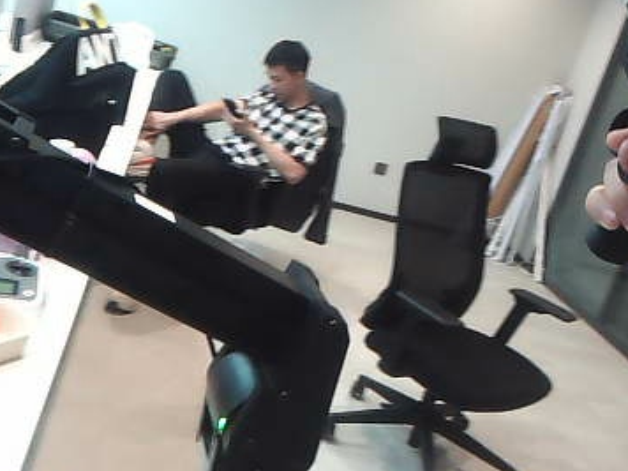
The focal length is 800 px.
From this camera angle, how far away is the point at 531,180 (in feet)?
18.957

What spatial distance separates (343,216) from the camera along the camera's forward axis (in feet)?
18.383

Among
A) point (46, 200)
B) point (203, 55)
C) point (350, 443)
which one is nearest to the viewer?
point (46, 200)

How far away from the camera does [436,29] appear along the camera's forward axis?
5.257 m

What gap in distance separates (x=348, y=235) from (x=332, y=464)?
8.993ft

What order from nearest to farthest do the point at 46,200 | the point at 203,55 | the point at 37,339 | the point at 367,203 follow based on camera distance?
the point at 46,200 → the point at 37,339 → the point at 203,55 → the point at 367,203

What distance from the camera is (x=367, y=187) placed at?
18.148 ft

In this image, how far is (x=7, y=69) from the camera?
10.467 ft

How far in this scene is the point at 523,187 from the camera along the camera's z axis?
5.799 meters

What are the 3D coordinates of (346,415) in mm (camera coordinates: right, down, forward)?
(109, 609, 2749)

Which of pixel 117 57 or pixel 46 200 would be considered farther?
pixel 117 57

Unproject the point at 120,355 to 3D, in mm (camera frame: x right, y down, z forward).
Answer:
(-694, 432, 2858)

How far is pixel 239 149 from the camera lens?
353.1 cm

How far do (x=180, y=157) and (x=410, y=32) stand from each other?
239.4 centimetres

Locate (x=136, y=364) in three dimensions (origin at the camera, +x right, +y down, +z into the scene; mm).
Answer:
(-632, 459, 2837)

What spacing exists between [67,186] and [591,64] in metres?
5.581

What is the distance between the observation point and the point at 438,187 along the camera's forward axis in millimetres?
2724

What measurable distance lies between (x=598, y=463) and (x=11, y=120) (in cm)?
311.6

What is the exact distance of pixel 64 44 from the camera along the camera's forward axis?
198.3cm

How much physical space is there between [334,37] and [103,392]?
318.8cm

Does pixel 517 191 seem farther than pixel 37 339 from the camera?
Yes

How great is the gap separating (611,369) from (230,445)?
4.059 metres
